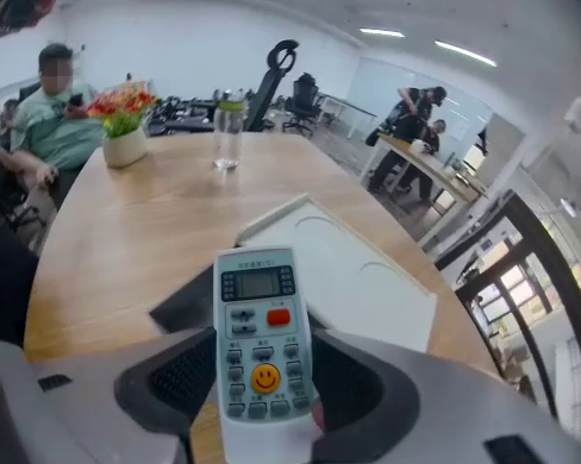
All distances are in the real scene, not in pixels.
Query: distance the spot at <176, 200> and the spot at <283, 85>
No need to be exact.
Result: About 564cm.
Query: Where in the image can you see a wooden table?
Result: <124, 255>
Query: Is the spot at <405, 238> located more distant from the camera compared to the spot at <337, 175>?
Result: No.
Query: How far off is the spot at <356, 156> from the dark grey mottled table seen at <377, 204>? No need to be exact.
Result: No dark grey mottled table in this image.
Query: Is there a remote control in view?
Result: Yes.
